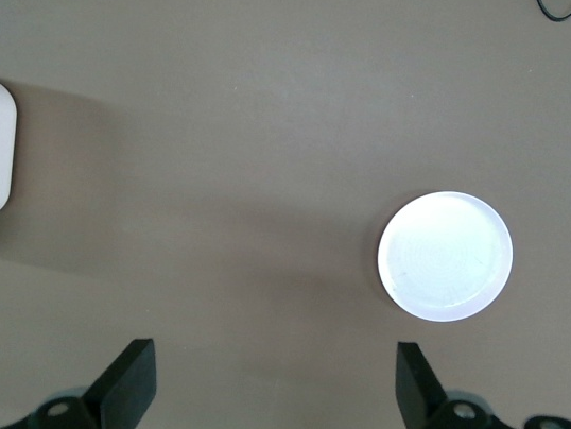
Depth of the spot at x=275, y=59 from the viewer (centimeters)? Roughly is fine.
Maybe 56 cm.
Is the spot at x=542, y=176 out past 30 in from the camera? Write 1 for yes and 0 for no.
0
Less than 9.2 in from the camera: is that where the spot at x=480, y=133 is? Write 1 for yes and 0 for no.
0
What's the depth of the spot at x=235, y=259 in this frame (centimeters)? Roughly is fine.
61 cm.
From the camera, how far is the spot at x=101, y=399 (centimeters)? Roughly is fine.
The spot at x=101, y=399 sits about 12 cm away.
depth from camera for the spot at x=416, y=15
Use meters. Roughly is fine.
0.53 m, roughly.
